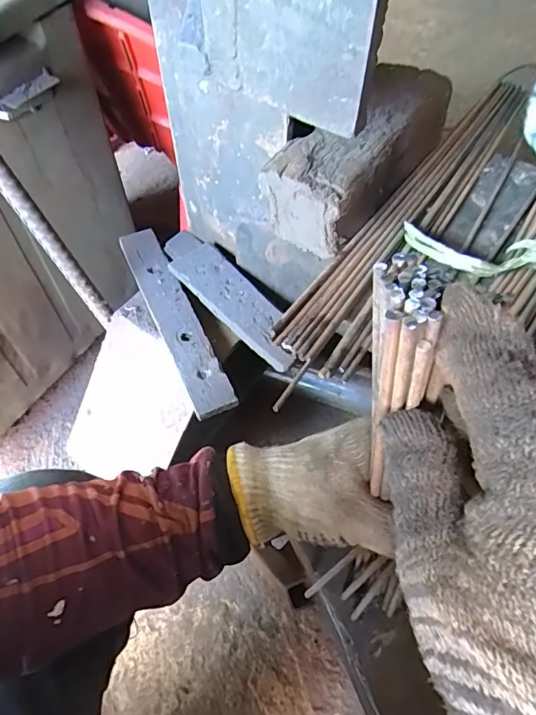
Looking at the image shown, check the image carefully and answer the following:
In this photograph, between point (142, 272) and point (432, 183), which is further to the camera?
point (142, 272)

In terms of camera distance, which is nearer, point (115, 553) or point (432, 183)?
point (115, 553)

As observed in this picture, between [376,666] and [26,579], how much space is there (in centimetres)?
27.0

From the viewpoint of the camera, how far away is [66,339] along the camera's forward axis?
0.791 meters

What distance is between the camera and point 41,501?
0.986 ft

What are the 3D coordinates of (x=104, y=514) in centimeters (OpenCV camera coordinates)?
(-10.0, 9.6, 30.1)

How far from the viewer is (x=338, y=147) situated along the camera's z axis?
0.452 meters

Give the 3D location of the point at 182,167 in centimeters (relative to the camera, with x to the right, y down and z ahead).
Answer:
(-10.3, -22.8, 58.8)

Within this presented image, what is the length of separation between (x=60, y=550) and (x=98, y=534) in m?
0.022

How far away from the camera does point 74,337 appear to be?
0.807 meters

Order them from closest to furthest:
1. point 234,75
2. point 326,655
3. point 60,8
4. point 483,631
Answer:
point 483,631 < point 234,75 < point 60,8 < point 326,655

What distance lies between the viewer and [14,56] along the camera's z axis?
529mm

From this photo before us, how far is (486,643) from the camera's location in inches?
5.91

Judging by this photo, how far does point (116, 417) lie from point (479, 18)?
5.268 feet

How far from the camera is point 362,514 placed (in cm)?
27.9

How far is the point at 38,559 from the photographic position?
28.2 centimetres

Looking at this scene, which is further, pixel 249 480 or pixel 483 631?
pixel 249 480

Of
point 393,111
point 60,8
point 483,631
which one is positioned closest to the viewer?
point 483,631

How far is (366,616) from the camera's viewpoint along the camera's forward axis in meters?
0.400

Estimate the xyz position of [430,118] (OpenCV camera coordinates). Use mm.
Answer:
(167, -244, 503)

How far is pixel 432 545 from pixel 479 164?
506 mm

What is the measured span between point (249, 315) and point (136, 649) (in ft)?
1.511

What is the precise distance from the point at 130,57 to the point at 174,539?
25.73 inches
